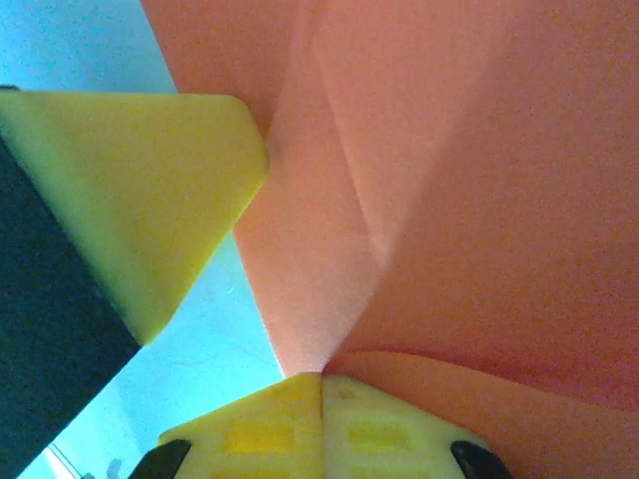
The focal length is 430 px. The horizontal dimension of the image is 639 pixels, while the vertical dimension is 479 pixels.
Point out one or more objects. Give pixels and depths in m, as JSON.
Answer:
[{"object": "paper", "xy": [458, 200], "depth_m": 0.063}]

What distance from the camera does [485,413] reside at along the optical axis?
0.07 metres

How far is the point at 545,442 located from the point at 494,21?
0.207 feet

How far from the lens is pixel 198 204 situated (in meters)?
0.06

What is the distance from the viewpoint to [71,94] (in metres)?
0.05

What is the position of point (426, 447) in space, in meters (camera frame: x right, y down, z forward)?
(0.016, 0.031, 0.063)

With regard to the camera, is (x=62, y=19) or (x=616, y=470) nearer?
(x=616, y=470)

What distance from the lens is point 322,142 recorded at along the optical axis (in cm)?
7.5

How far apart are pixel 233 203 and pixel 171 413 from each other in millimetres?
149

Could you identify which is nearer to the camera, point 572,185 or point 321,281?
point 572,185

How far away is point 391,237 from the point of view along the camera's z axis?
0.241 feet

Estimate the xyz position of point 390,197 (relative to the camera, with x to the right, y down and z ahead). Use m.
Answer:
(0.012, -0.007, 0.071)

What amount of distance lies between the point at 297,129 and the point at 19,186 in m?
0.04

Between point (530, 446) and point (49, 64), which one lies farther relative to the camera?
point (49, 64)

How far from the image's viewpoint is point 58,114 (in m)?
0.05

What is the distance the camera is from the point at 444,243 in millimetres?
67

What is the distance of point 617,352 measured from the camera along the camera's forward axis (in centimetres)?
5.6

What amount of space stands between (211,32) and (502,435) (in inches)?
3.59
